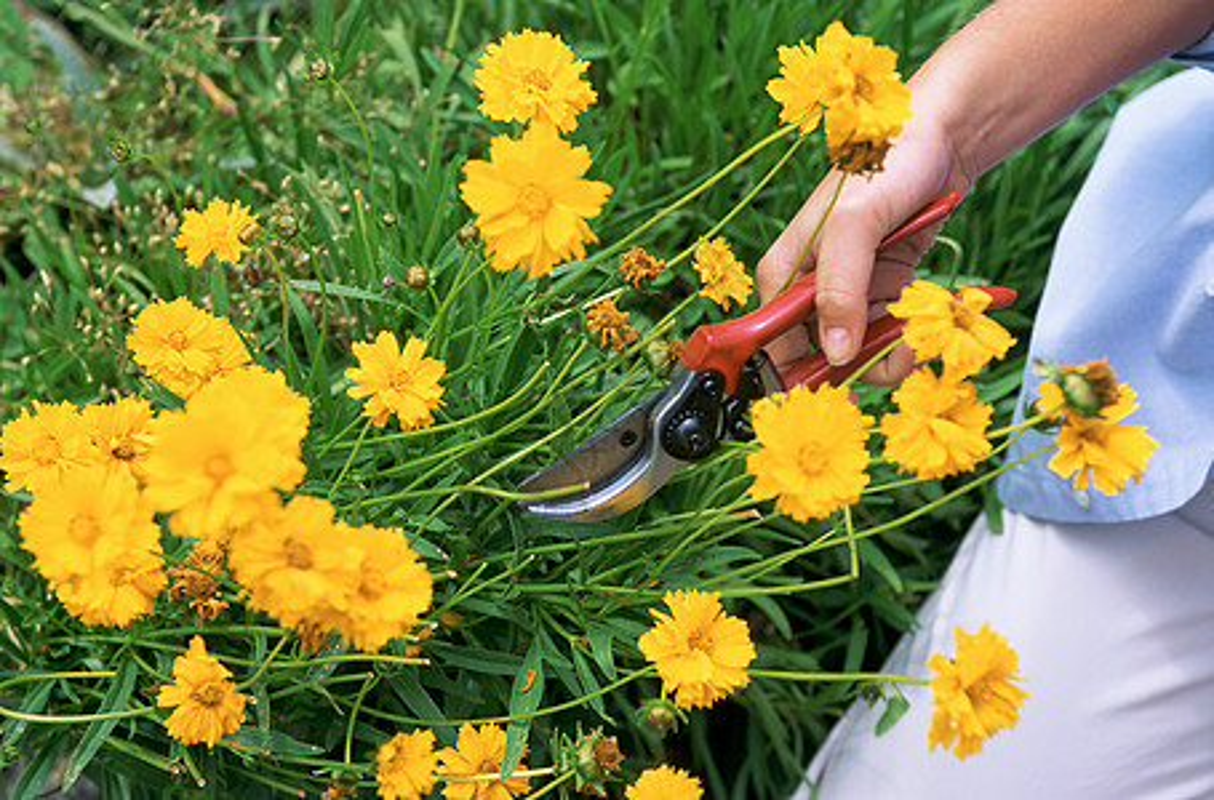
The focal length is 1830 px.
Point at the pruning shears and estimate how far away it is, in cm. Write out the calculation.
Location: (711, 401)
Opposite edges: (534, 513), (956, 204)
Apparent size = √((956 - 534)² + (513 - 204)²) = 523 px
Physical size ≈ 20.8 cm
Depth = focal length × physical size / apparent size = 1830 × 20.8 / 523 = 72.8 cm
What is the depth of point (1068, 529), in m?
0.946
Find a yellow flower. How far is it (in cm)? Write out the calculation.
Location: (228, 454)
Opposite edges: (174, 532), (289, 388)
Apparent size = √((289 - 174)² + (532 - 388)²) = 184 px
Physical size ≈ 5.8 cm
Depth = focal length × physical size / apparent size = 1830 × 5.8 / 184 = 57.7 cm
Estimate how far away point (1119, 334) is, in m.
0.904
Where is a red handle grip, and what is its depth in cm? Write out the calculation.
Location: (783, 310)
Opposite edges: (689, 369), (956, 198)
Apparent size = √((956 - 689)² + (369 - 198)²) = 317 px
Physical size ≈ 12.4 cm
Depth = focal length × physical size / apparent size = 1830 × 12.4 / 317 = 71.6 cm
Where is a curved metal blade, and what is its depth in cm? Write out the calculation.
Location: (609, 468)
Opposite edges: (534, 513), (673, 393)
Apparent size = √((673 - 534)² + (513 - 393)²) = 184 px
Physical size ≈ 7.4 cm
Depth = focal length × physical size / apparent size = 1830 × 7.4 / 184 = 73.6 cm
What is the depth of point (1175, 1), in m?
0.768
